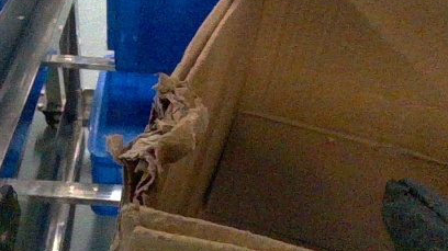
Only counting the approach direction, the box at pixel column 345, row 70 is forward of the fingertip plane by 293 millimeters.
To reach the box at pixel column 345, row 70, the hand has to go right.
